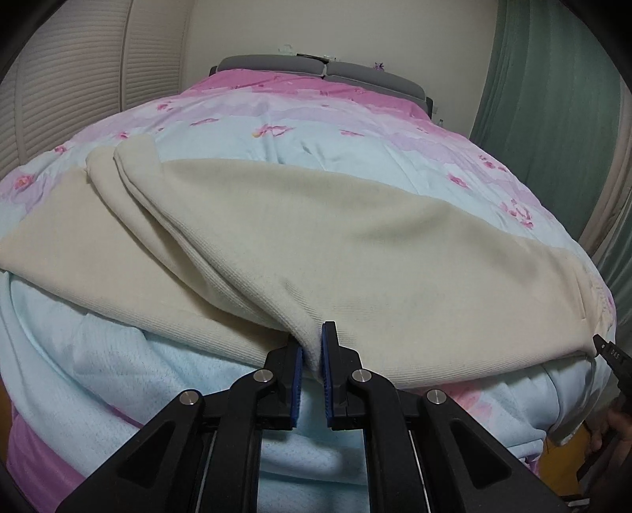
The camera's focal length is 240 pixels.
(1) closer one? the bed @ [296, 118] / the grey headboard @ [324, 71]
Solution: The bed, by the look of it.
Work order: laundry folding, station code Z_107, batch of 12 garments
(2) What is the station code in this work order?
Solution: Z_107
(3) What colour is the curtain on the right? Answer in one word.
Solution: Green
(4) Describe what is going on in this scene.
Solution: A black gripper is reaching over a bed and its jaws are at a piece of cream fabric spread across floral bedding. A second black gripper is partly visible at the right edge, with a hand near it. Behind the bed are a pale wall, a curtain and slatted panels.
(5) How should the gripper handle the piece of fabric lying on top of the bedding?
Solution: Pinch a fold of it gently and lift slowly so that it doesn't drag the bedding along.
